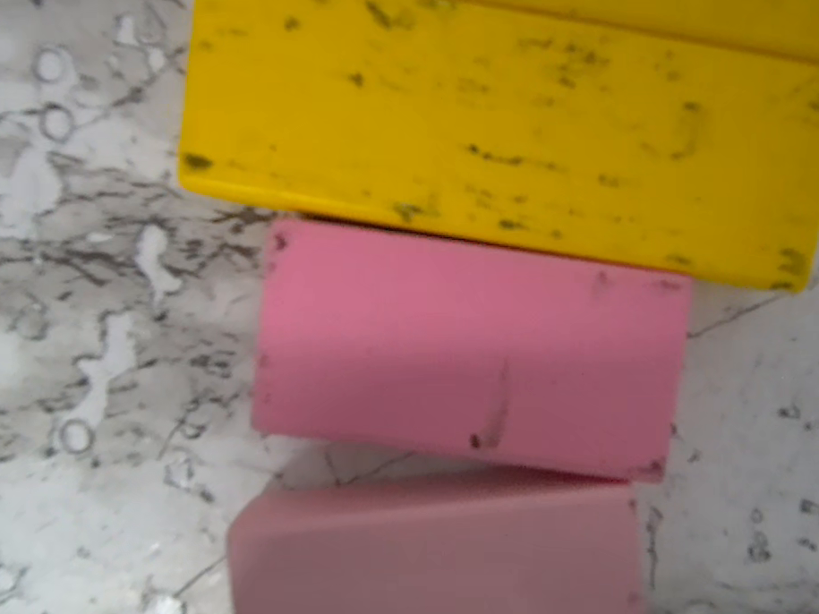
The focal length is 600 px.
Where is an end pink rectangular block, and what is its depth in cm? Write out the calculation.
Position in the image: (437, 596)
Endpoints: (233, 612), (640, 573)
Size in pixels = sqrt((640 - 233)**2 + (612 - 573)**2) = 409 px
Actual size ~ 5.6 cm
Depth = focal length * actual size / size in pixels = 600 * 5.6 / 409 = 8.2 cm
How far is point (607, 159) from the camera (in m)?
0.083
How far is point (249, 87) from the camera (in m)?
0.082
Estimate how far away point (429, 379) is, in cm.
8.5
